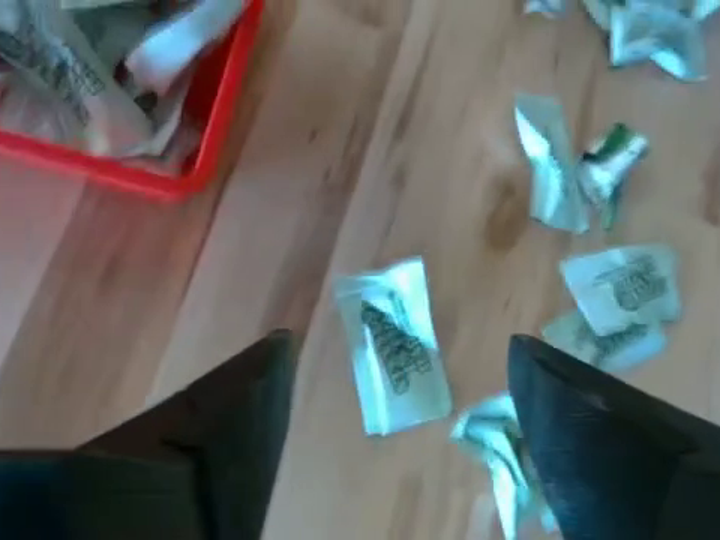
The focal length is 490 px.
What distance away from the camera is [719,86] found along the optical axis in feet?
0.835

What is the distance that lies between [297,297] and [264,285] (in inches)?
0.50

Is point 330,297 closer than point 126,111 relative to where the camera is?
No

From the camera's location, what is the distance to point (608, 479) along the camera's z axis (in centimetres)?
7.4

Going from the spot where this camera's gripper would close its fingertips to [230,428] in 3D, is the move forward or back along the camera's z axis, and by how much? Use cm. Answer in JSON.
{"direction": "back", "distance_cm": 3.9}

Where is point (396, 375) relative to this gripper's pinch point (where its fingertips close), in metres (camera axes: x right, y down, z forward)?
(0.002, 0.019, 0.070)

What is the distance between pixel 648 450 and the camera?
65 millimetres

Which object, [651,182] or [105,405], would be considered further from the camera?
[651,182]

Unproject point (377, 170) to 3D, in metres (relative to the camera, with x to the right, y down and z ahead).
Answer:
(0.007, -0.040, 0.196)

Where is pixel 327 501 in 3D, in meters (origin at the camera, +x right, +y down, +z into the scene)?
(-0.011, 0.081, 0.169)

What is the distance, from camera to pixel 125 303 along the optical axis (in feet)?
0.539

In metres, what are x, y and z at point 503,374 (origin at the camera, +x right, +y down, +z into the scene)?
(0.058, 0.042, 0.194)

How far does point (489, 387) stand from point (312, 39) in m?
0.158

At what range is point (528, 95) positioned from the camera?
221 mm

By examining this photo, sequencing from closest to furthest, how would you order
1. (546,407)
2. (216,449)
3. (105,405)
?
(216,449)
(546,407)
(105,405)

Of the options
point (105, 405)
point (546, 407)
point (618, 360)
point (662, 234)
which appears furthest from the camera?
point (662, 234)

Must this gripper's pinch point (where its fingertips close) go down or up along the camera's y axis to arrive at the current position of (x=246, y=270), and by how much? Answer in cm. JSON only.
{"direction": "up", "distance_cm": 2.0}

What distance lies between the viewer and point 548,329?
0.651 feet

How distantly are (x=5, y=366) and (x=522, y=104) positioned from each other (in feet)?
0.734

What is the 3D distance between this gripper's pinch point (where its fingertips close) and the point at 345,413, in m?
0.076

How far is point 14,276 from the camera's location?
158 mm

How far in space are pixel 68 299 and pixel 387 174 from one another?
123 millimetres

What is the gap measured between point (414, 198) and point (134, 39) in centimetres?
11.4

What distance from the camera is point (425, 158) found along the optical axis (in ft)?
0.665

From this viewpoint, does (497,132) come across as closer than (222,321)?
No

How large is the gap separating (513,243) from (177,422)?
17.0 cm

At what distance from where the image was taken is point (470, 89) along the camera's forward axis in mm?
214
